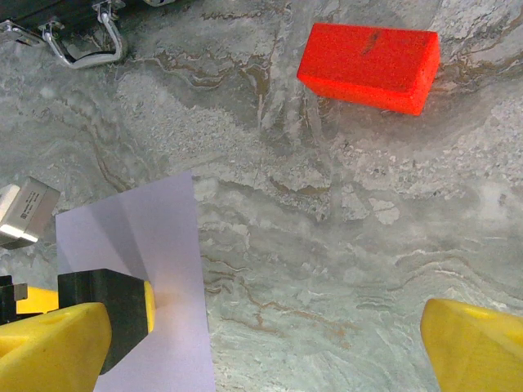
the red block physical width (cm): 3.5
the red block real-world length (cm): 6.4
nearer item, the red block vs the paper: red block
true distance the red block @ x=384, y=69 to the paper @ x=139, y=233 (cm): 21.8
